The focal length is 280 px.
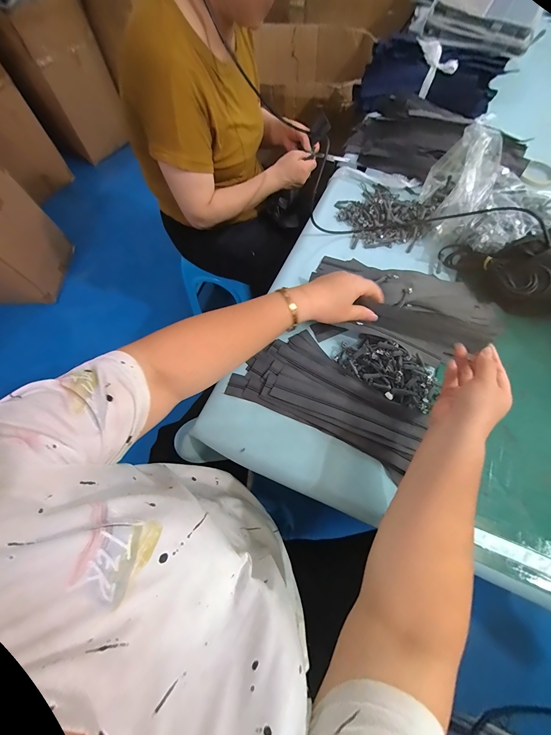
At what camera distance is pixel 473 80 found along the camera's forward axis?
71.4 centimetres

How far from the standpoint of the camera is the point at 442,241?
1.919ft

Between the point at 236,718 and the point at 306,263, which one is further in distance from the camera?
the point at 306,263

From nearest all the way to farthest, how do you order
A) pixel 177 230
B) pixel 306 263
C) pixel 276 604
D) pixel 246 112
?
pixel 276 604, pixel 306 263, pixel 246 112, pixel 177 230

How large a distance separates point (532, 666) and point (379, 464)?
1.073 metres

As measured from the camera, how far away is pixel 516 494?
0.387 metres

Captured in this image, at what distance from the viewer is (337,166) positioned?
701 mm

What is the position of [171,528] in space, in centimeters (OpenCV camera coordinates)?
(-8.9, 13.7, 23.6)

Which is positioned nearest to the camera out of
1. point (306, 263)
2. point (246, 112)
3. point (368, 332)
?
point (368, 332)

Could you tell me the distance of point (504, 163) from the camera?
2.033ft

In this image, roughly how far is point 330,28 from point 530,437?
165.6 cm

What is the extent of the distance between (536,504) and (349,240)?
543mm

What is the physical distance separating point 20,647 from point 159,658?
8.8 cm

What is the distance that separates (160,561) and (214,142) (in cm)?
76.2

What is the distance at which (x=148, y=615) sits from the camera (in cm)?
20.1

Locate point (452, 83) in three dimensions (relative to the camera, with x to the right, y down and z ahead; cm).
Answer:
(46.6, -74.6, 73.1)

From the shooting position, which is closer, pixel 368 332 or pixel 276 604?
pixel 276 604

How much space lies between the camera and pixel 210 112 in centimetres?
57.0

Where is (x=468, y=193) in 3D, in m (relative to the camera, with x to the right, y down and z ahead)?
(0.363, -0.328, 0.523)

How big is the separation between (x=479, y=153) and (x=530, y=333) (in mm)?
342

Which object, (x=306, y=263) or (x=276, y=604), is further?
(x=306, y=263)

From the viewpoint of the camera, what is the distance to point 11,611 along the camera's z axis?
0.150 meters

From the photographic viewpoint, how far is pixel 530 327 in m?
0.507
